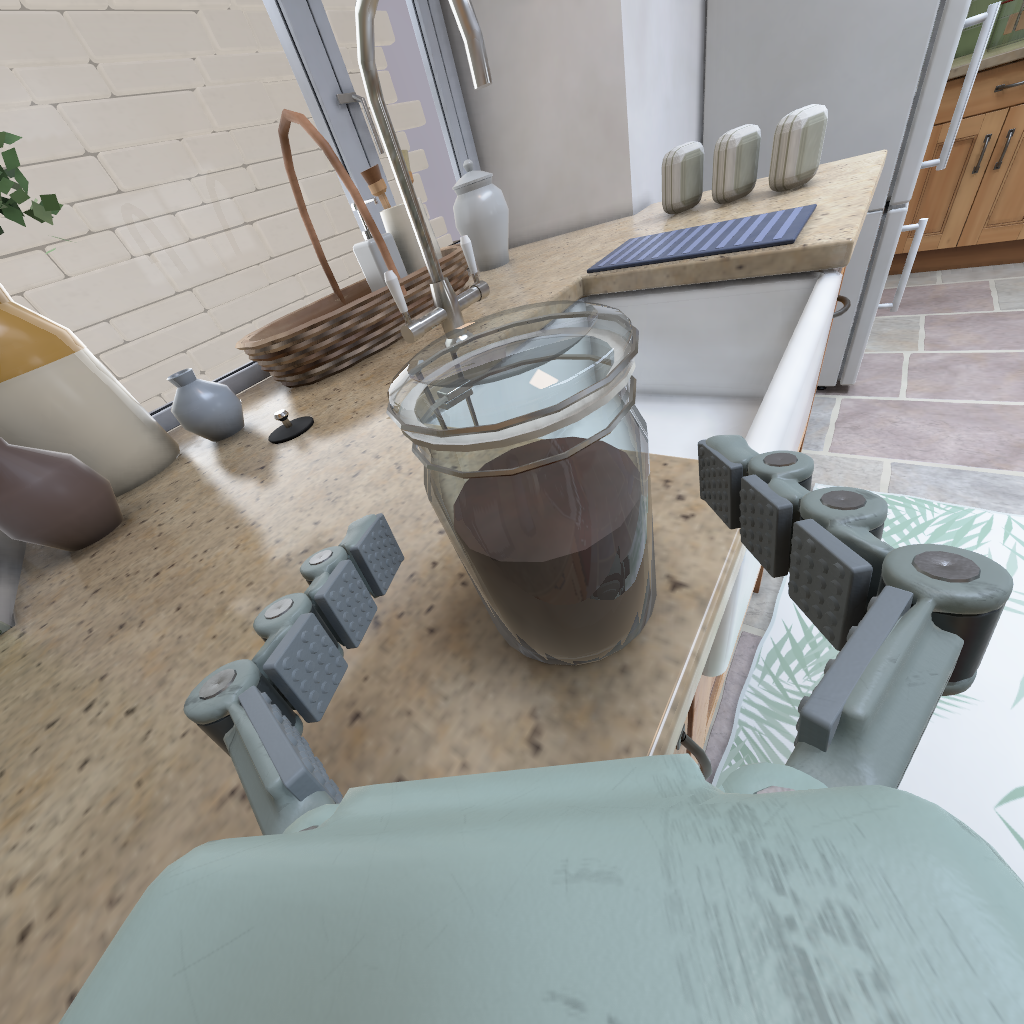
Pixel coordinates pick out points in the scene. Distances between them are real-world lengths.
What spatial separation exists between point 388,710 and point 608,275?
85.2cm

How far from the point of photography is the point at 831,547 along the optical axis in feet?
0.26

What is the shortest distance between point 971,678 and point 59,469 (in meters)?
0.71

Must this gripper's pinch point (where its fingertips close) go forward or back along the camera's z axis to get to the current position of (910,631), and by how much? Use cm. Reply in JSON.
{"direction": "back", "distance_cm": 9.0}

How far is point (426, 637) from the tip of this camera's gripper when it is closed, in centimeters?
14.5

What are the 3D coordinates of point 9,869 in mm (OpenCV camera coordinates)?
(-268, 191, 212)

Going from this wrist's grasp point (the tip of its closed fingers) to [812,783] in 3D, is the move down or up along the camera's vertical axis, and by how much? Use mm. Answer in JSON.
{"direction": "down", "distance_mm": 34}

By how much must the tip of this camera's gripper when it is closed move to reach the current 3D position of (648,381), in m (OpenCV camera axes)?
(0.296, -0.289, 0.740)

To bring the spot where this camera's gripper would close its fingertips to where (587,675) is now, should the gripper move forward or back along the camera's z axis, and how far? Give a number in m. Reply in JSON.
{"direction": "forward", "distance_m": 0.057}

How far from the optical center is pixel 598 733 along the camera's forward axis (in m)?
0.18

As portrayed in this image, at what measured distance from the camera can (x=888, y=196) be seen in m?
1.32

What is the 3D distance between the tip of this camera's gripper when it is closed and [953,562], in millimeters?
106

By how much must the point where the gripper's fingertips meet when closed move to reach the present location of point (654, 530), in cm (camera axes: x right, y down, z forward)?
(8.6, 1.5, 11.7)

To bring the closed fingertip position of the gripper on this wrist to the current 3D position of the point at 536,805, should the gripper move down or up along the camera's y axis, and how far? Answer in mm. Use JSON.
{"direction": "down", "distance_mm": 34}

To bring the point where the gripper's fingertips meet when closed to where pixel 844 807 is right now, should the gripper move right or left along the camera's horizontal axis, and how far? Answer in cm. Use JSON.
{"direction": "right", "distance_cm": 1.9}

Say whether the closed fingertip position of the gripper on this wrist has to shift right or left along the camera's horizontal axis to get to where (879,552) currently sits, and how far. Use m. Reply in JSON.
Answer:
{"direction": "right", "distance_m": 0.060}

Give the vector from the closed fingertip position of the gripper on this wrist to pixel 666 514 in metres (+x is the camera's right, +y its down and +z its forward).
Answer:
(0.097, 0.005, 0.124)

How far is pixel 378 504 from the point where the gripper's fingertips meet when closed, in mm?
270

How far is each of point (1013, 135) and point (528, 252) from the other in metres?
2.66

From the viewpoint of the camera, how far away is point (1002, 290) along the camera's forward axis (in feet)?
6.63
